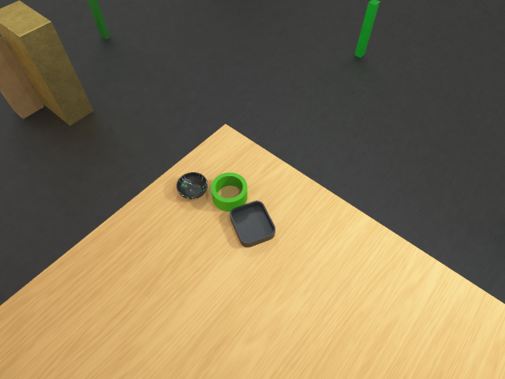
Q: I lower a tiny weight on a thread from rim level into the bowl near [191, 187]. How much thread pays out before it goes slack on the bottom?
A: 2.5 centimetres.
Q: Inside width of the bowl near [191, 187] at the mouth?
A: 8.2 centimetres.
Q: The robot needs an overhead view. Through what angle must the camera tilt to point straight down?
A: 34°.
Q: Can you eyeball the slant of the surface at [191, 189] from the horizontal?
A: 0°.
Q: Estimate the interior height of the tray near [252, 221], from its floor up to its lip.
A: 2.0 centimetres.
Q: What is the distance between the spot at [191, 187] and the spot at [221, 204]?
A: 12.1 centimetres.
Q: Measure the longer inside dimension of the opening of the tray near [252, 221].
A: 10.7 centimetres.
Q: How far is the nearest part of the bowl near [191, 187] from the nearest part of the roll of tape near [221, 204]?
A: 1.5 centimetres.
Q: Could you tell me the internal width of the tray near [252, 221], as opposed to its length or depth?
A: 9.0 centimetres.
